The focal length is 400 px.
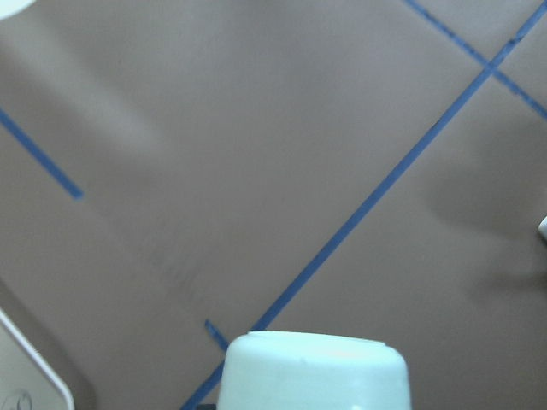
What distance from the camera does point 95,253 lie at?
14.46 inches

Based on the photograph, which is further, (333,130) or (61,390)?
(333,130)

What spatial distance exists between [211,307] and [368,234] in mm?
165

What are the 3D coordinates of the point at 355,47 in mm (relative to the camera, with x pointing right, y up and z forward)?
(89, 175, 435)

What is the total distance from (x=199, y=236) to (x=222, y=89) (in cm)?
15.5

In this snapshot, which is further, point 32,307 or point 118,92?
point 118,92

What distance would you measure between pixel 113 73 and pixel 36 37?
0.09m

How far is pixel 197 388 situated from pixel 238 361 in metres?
0.27

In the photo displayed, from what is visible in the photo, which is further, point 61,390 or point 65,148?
point 65,148

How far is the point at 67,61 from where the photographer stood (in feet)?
1.34

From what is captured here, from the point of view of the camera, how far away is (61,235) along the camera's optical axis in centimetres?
36.9

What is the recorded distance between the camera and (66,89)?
1.318 ft

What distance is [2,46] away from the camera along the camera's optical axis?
1.336 feet

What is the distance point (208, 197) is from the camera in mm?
386

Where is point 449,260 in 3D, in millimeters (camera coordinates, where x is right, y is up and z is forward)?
(171, -52, 387)

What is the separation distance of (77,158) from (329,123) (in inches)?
9.97

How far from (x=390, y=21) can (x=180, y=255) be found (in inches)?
13.45

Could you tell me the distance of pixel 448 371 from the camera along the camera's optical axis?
1.192 feet

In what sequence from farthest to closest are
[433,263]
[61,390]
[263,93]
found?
1. [263,93]
2. [433,263]
3. [61,390]

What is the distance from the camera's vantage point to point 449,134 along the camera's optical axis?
41.8 centimetres

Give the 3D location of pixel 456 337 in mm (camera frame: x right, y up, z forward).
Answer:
(170, -122, 370)

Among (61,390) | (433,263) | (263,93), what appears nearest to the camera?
(61,390)

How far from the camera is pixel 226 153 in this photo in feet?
1.30
